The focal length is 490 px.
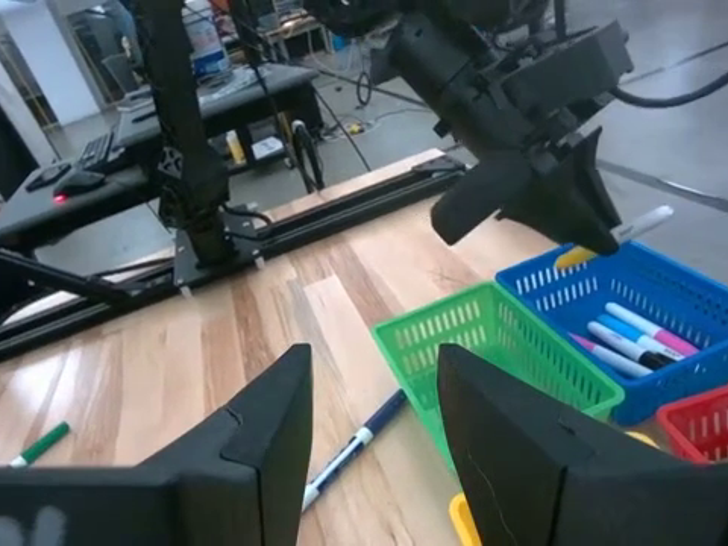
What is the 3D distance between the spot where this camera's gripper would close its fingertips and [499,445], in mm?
38

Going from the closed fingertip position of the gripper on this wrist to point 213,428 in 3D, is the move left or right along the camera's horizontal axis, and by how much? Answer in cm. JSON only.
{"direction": "left", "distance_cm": 2.3}

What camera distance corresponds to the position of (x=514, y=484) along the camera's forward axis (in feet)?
0.237

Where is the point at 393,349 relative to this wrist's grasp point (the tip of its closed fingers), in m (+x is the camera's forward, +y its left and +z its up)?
(0.296, -0.021, -0.044)

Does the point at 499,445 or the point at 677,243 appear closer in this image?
the point at 499,445

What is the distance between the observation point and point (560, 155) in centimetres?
33.1

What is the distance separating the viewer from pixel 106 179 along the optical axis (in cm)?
101.9

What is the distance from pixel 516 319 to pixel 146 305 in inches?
19.31

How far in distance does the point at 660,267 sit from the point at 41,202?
111.3 centimetres

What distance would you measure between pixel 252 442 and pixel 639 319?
41.2cm

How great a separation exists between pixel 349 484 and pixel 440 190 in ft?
1.561

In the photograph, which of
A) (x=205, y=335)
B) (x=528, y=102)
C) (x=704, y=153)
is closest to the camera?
(x=528, y=102)

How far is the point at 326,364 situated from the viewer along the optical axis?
0.465 metres

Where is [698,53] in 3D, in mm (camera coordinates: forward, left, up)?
(3392, -2199, 1447)

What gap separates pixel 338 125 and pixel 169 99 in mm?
3180

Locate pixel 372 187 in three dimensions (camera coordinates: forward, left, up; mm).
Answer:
(756, -11, 131)

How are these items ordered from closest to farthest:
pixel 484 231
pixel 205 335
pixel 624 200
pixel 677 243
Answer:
pixel 205 335 → pixel 484 231 → pixel 677 243 → pixel 624 200

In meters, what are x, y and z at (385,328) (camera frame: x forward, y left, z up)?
(0.401, -0.017, -0.045)

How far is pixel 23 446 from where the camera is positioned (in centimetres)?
46.4

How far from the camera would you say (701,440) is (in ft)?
0.939

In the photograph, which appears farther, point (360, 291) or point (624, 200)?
point (624, 200)

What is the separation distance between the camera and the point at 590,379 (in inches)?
12.45

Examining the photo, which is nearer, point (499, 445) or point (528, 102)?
point (499, 445)

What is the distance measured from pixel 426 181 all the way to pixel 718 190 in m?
1.939

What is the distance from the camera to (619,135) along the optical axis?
2.755m

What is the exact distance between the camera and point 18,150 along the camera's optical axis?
349.8 cm

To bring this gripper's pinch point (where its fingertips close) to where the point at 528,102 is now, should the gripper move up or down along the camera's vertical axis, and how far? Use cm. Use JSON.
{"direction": "up", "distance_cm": 12.6}
